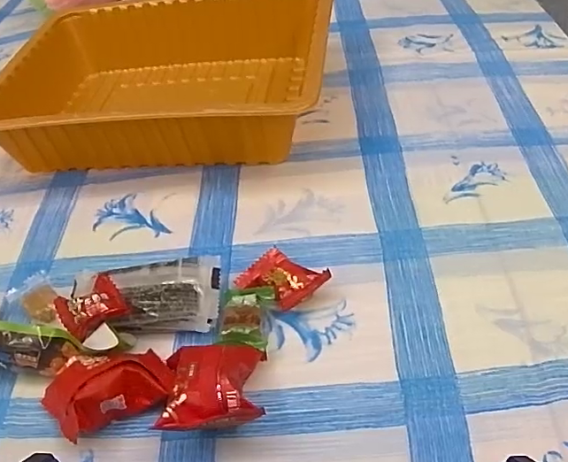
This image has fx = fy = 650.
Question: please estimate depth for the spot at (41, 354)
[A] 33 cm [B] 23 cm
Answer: [A] 33 cm

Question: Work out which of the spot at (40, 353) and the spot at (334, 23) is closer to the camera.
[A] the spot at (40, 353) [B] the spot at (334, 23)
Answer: [A] the spot at (40, 353)

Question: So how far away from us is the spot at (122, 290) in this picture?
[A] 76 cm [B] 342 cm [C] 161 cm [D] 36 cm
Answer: [D] 36 cm

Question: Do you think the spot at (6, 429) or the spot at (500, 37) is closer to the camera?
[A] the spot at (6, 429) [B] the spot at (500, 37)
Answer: [A] the spot at (6, 429)

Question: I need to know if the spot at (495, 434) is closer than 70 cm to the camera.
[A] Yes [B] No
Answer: [A] Yes

